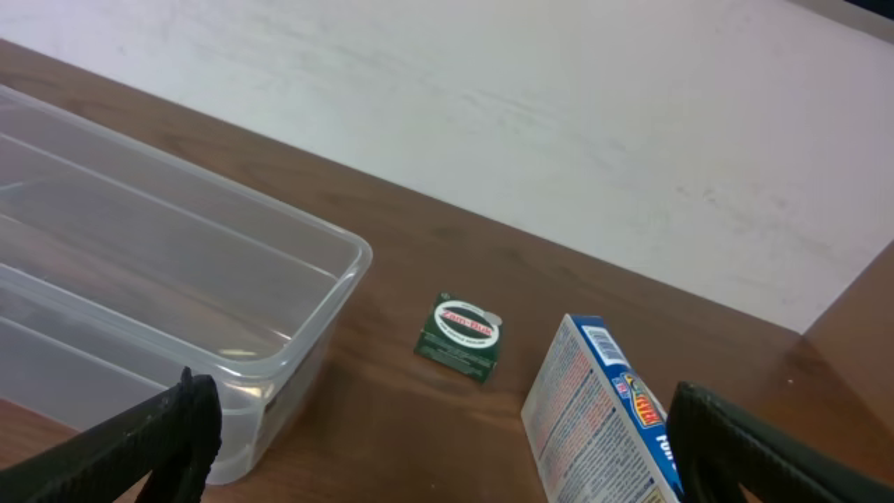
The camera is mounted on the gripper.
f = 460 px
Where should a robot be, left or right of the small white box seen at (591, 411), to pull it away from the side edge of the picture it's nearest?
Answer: left
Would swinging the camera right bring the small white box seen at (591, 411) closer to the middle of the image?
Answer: yes
